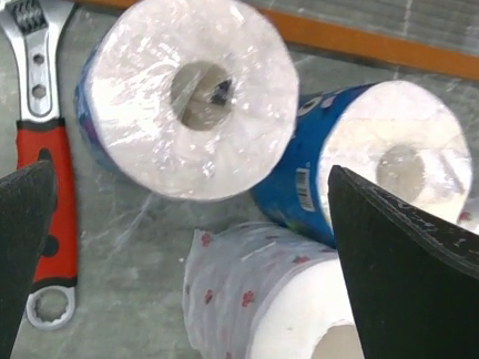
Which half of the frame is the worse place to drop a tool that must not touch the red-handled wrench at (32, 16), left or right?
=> left
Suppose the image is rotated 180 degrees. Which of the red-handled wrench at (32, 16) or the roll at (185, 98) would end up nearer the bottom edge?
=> the red-handled wrench
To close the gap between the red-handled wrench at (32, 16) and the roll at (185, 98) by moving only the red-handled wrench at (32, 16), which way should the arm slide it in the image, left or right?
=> right
